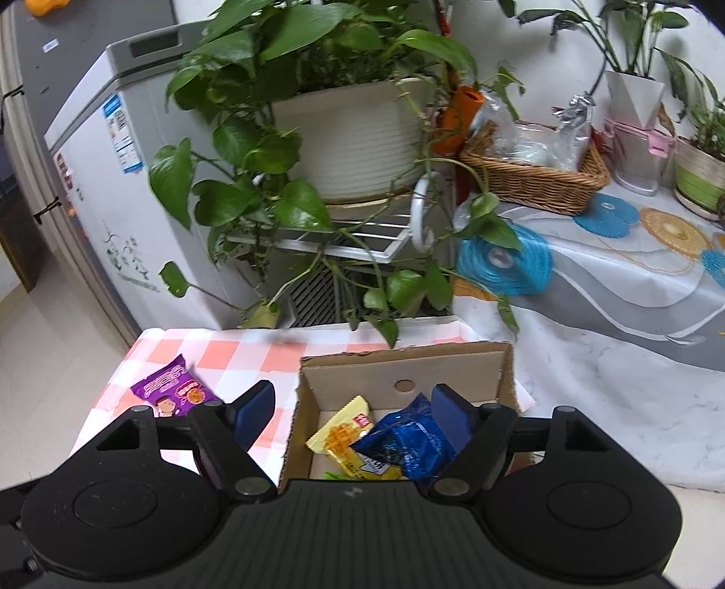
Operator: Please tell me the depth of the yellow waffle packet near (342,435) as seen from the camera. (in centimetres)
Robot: It's about 28.6 cm away.
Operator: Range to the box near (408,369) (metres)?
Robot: The box near (408,369) sits about 0.298 m away.
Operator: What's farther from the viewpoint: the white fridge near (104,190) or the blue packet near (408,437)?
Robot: The white fridge is the farther one.
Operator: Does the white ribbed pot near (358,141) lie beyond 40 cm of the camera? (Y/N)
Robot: N
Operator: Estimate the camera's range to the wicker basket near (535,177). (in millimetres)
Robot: The camera is 314 mm from the wicker basket near (535,177).
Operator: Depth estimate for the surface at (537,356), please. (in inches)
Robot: I'd say 15.8 in.
